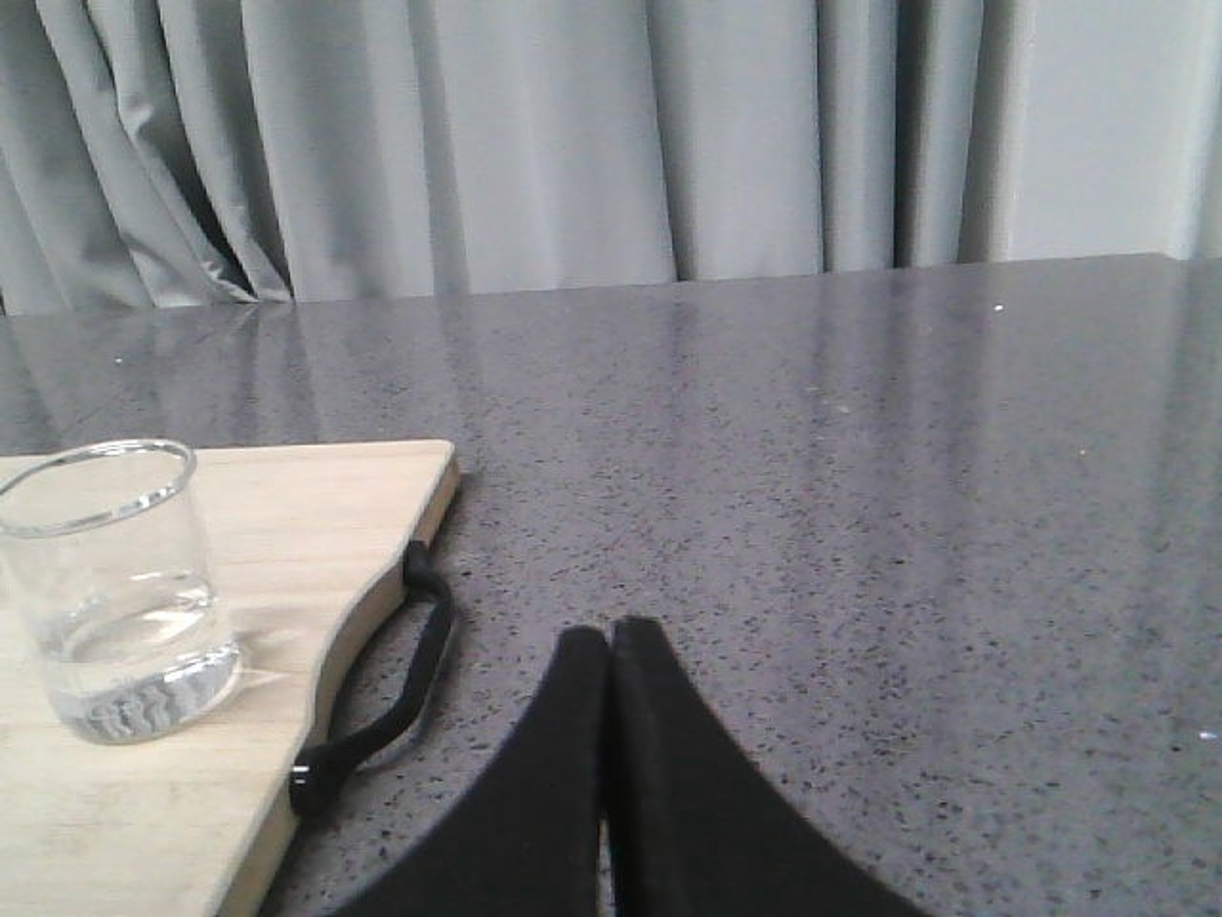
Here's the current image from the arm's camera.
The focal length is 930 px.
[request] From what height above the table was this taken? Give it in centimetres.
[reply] 16.7 cm
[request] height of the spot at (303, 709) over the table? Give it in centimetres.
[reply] 1.8 cm
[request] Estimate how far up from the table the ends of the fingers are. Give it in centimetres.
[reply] 9.2 cm
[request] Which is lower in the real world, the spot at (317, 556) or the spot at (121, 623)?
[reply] The spot at (317, 556)
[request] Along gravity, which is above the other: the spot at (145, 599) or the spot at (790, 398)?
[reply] The spot at (145, 599)
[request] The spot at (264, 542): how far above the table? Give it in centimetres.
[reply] 1.8 cm
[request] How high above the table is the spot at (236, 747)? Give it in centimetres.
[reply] 1.8 cm
